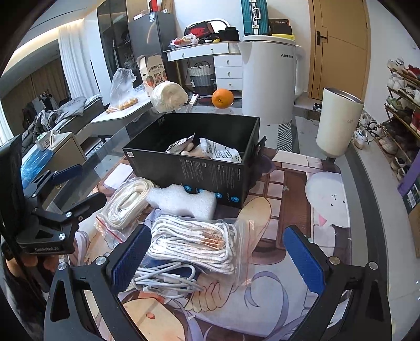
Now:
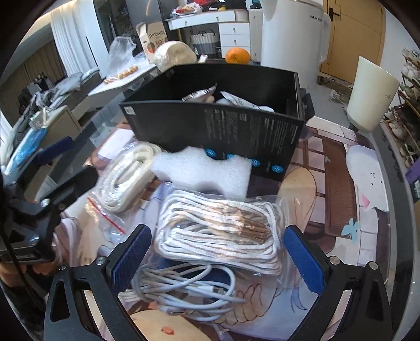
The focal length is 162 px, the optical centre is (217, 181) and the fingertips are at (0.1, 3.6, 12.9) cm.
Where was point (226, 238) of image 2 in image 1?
[192, 246]
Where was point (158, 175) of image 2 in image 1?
[151, 203]
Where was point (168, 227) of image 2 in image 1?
[155, 237]
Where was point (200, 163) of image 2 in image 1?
[179, 196]
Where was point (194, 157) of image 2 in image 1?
[176, 191]
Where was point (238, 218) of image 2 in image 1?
[202, 233]
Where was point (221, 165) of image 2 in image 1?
[193, 198]
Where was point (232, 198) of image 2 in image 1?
[199, 220]
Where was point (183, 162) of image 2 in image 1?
[168, 195]
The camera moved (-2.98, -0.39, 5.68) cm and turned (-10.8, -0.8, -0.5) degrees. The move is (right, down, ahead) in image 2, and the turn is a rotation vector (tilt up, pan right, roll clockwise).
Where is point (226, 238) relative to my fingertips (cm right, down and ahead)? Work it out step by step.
In image 1: (192, 246)
Lens distortion: small
Corrected for the turn = (192, 246) rotated by (10.8, 0.8, 0.5) degrees = (195, 212)
Parallax in x = 195 - 226 = -31 px
Pixels from centre = 195 - 217 = -22 px
Depth = (focal length * move right - pixels from centre * move ahead) / parallax = (162 * (-2.98) - (-22) * 5.68) / (-31) = (-482.76 - (-124.96)) / (-31) = -357.8 / (-31) = 11.5 cm
Right of the camera: about 0.6 cm
Down from the camera: about 4.2 cm
Offset = (right, down, depth) - fingertips = (0.6, 4.2, 11.5) - (0.1, 3.6, 12.9) = (0.5, 0.6, -1.4) cm
Between the fingers? yes
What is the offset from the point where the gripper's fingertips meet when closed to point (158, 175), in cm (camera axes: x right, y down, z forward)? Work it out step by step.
In image 1: (151, 203)
Lens distortion: small
Corrected for the turn = (151, 203) rotated by (10.8, 0.8, 0.5) degrees = (154, 172)
Parallax in x = 154 - 158 = -4 px, too small to triangulate
Depth: about 14.8 cm
Right of the camera: about -5.7 cm
Down from the camera: about -0.7 cm
Offset = (right, down, depth) - fingertips = (-5.7, -0.7, 14.8) - (0.1, 3.6, 12.9) = (-5.8, -4.3, 1.9) cm
Between the fingers? no
